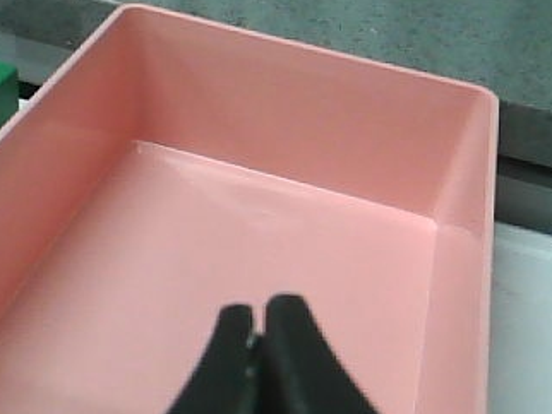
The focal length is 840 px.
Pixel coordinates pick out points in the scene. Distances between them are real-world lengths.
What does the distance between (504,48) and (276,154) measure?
171 millimetres

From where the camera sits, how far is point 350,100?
0.521 metres

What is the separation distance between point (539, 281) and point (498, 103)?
11.8 centimetres

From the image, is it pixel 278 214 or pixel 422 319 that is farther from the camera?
pixel 278 214

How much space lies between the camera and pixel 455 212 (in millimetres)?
503

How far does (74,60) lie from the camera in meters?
0.460

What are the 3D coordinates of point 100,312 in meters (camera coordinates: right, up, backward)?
(-0.093, -0.055, -0.453)

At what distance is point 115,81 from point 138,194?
0.238 feet

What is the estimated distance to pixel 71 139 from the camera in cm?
47.5

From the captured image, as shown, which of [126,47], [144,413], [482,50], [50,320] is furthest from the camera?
[482,50]

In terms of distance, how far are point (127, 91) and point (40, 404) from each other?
21.8 centimetres

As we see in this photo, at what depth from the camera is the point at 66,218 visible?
495 mm

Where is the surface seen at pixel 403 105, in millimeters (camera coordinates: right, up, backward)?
(78, 63, -516)

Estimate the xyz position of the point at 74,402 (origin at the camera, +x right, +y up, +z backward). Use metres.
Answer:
(-0.095, -0.092, -0.407)

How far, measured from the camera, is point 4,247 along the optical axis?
42.6cm

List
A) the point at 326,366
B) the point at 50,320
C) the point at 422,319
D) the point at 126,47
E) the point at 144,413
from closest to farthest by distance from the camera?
the point at 326,366, the point at 144,413, the point at 50,320, the point at 422,319, the point at 126,47

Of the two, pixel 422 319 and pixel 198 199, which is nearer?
pixel 422 319

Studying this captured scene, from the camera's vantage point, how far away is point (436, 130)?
52.1 cm

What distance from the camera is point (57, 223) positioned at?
0.486 m

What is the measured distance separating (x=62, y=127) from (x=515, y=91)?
274mm

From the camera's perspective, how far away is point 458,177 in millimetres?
525

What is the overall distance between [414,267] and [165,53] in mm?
205

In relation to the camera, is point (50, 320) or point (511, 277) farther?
point (511, 277)
